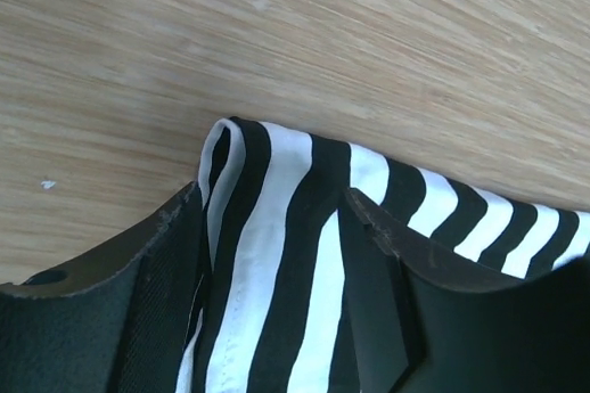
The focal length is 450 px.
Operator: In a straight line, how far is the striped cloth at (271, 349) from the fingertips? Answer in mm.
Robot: Looks like 71 mm.
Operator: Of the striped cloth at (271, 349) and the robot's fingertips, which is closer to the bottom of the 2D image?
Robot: The striped cloth at (271, 349) is nearer the bottom of the 2D image than the robot's fingertips.
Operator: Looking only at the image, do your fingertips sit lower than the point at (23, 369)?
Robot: No.
